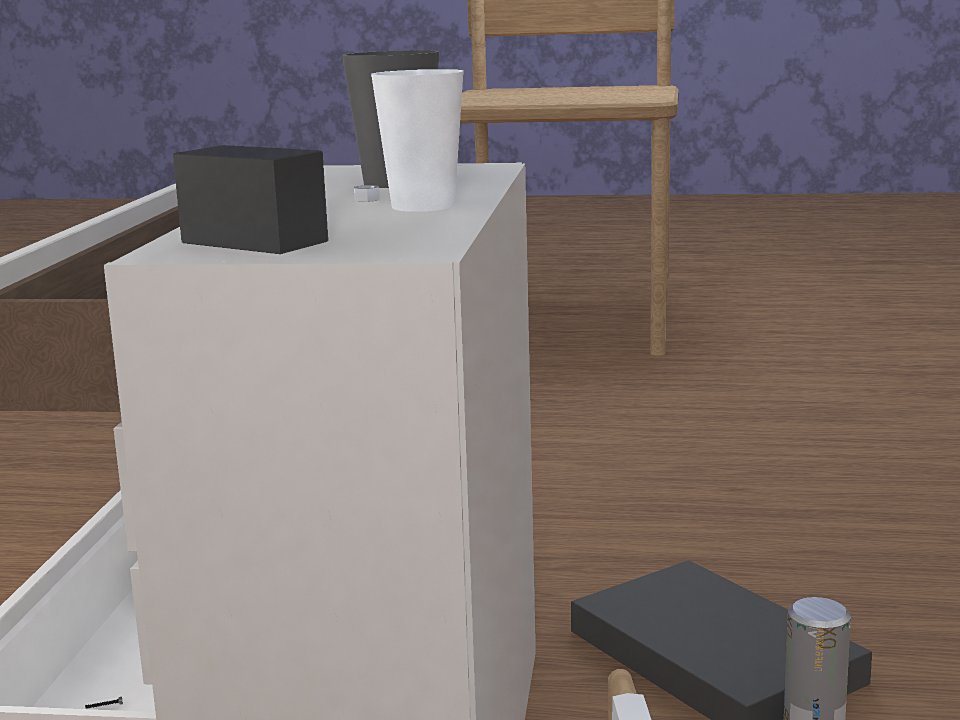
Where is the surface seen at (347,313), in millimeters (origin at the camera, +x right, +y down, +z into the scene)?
(-80, -28, 773)

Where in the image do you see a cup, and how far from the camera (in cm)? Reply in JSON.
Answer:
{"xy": [420, 135], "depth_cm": 91.9}

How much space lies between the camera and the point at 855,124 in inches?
158.00

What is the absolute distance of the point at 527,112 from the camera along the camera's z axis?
226.8 cm

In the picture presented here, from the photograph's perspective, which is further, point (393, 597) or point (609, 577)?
point (609, 577)

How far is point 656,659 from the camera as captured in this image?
4.072ft

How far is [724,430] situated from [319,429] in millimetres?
1254

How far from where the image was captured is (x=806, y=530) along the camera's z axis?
159.1 cm

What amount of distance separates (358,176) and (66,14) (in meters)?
3.57

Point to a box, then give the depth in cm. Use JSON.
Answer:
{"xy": [700, 640], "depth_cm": 125.9}

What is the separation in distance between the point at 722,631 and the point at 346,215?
2.006 ft

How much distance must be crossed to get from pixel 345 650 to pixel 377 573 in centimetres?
6.1

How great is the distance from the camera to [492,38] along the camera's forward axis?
4111mm

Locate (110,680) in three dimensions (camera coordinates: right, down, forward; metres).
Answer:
(-0.312, 0.270, 1.076)

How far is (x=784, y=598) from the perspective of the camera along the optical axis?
1418mm

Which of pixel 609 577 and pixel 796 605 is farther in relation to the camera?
pixel 609 577

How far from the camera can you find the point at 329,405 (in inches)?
31.14

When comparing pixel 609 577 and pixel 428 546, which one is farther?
pixel 609 577

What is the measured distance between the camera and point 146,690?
105.9cm
